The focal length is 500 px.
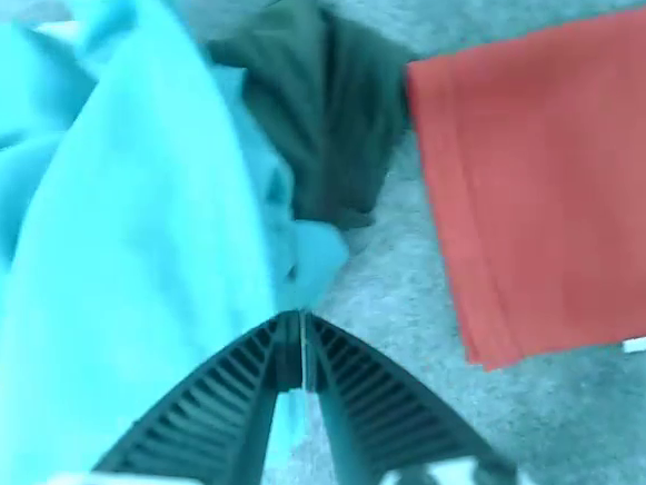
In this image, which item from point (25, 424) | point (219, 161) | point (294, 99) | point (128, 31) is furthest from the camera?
point (294, 99)

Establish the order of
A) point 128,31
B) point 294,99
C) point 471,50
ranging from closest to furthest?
point 128,31 < point 294,99 < point 471,50

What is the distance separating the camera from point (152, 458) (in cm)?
8.1

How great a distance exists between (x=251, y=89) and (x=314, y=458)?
19.3 centimetres

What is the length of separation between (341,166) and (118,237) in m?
0.117

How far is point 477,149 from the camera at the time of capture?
225 mm

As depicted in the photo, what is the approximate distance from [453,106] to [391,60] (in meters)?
0.037

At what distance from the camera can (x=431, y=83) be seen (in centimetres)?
22.2

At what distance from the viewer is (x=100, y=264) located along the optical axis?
0.129 m

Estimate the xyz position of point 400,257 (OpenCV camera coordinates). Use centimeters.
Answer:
(3.9, 0.8, 25.2)

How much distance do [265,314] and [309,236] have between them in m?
0.055

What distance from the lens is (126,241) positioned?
0.437ft

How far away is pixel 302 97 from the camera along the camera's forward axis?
199mm

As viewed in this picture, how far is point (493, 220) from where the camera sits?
0.749 feet

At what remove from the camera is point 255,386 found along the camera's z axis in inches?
3.88

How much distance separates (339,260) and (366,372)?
0.093 m

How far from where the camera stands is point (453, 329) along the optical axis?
0.833 feet

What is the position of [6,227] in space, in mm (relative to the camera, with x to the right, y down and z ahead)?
(-81, -4, 130)

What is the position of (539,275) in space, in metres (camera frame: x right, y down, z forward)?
(0.100, 0.015, 0.230)

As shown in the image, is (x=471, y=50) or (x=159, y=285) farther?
(x=471, y=50)

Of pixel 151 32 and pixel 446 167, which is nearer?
pixel 151 32

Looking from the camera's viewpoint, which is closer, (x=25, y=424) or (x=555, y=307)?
(x=25, y=424)

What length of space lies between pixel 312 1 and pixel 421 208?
0.349ft
